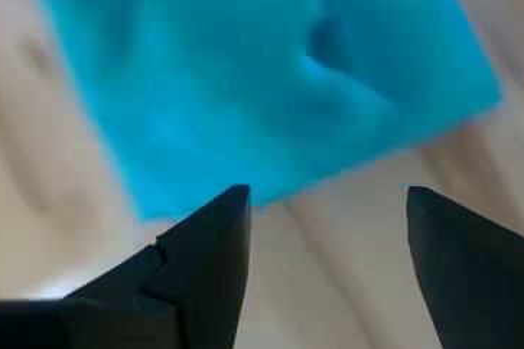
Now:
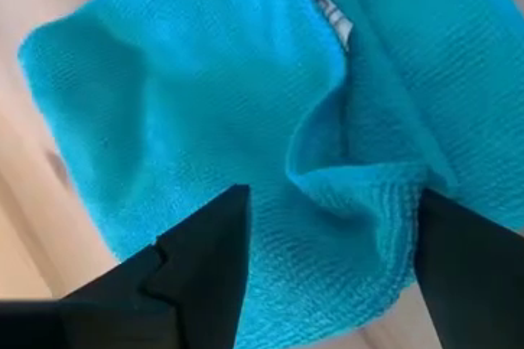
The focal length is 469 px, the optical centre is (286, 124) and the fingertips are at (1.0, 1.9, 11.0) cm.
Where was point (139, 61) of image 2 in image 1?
out of view
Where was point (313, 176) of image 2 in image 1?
[294, 83]
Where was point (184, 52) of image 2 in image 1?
out of view
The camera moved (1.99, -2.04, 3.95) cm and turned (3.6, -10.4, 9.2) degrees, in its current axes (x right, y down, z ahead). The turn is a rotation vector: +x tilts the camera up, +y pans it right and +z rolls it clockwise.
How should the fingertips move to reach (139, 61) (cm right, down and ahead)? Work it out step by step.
Same point in image 1: out of view, so can't triangulate
Depth ≈ 16.6 cm
Right of the camera = (x − centre x) × depth / focal length = (139 − 286) × 16.6 / 469 = -5.2 cm
Down from the camera = (y − centre y) × depth / focal length = (61 − 124) × 16.6 / 469 = -2.2 cm
From the fingertips = (right, down, depth) − fingertips = (-5.2, -2.2, 16.6) − (1.0, 1.9, 11.0) = (-6.2, -4.1, 5.6) cm
Between the fingers? no
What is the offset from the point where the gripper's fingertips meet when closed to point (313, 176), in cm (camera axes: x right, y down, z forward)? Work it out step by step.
Same point in image 1: (294, 83)
Lens distortion: small
Corrected for the turn = (294, 83) rotated by (-3.6, 10.4, -9.2) degrees = (375, 104)
Parallax in y = 104 − 176 = -72 px
Pixels from centre = 104 − 124 = -20 px
Depth = (focal length × move down − pixels from centre × move ahead) / parallax = (469 × (-2.04) − (-20) × 3.95) / (-72) = (-956.76 − (-79)) / (-72) = -877.76 / (-72) = 12.2 cm
Right of the camera = (x − centre x) × depth / focal length = (313 − 286) × 12.2 / 469 = 0.7 cm
Down from the camera = (y − centre y) × depth / focal length = (176 − 124) × 12.2 / 469 = 1.4 cm
From the fingertips = (right, down, depth) − fingertips = (0.7, 1.4, 12.2) − (1.0, 1.9, 11.0) = (-0.3, -0.5, 1.2) cm
Between the fingers? maybe
